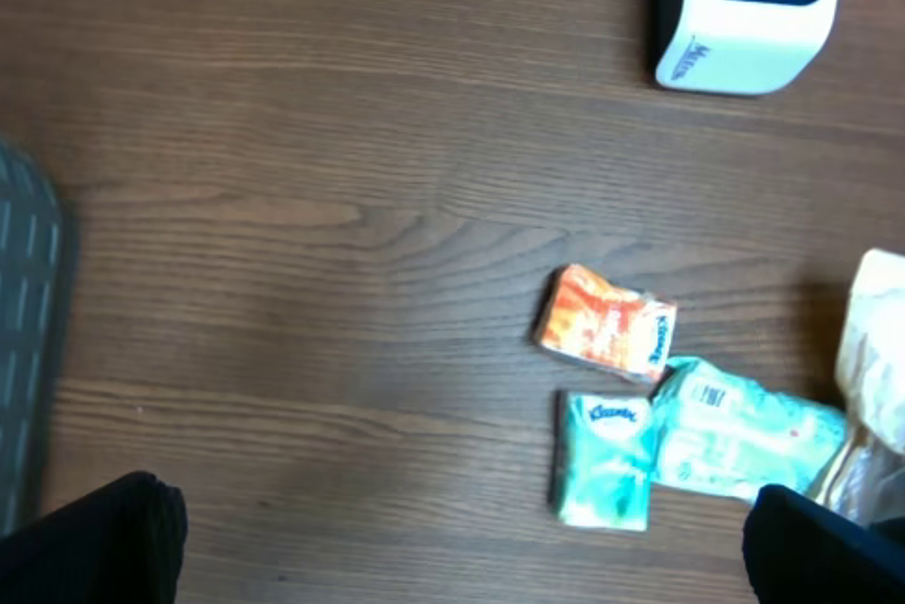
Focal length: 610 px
Tell me the gap between the fingertips and the orange box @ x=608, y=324.
[A] 384 millimeters [B] 271 millimeters
Answer:
B
